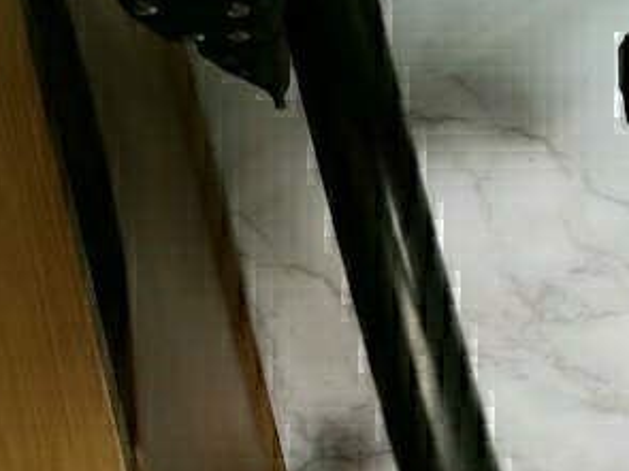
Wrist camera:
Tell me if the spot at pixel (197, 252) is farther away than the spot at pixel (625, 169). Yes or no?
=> No
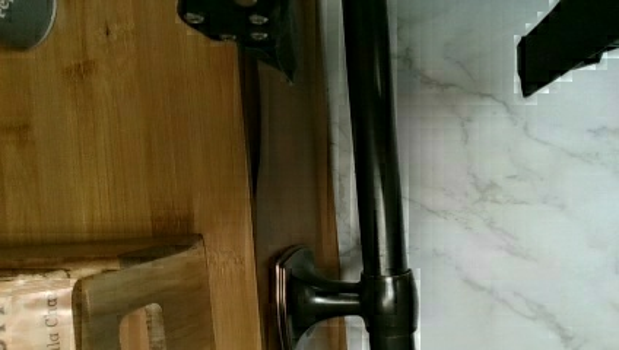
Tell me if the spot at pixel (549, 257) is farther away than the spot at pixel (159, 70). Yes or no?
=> Yes
